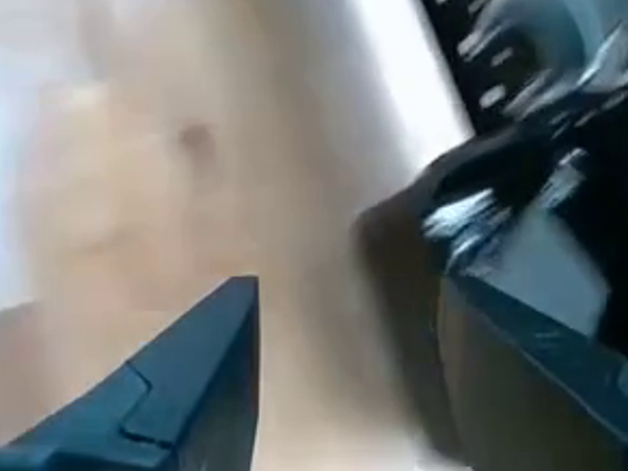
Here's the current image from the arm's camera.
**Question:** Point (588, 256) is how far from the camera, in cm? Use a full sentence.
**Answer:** Point (588, 256) has a depth from the camera of 24.4 cm.

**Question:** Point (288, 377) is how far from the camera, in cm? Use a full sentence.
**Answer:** Point (288, 377) has a depth from the camera of 24.8 cm.

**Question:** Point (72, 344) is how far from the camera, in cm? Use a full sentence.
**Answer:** Point (72, 344) has a depth from the camera of 20.8 cm.

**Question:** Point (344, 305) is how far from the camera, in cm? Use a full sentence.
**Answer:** Point (344, 305) has a depth from the camera of 27.1 cm.

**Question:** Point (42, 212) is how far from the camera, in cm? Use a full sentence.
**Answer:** Point (42, 212) has a depth from the camera of 21.3 cm.

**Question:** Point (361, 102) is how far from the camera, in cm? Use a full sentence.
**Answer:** Point (361, 102) has a depth from the camera of 30.6 cm.

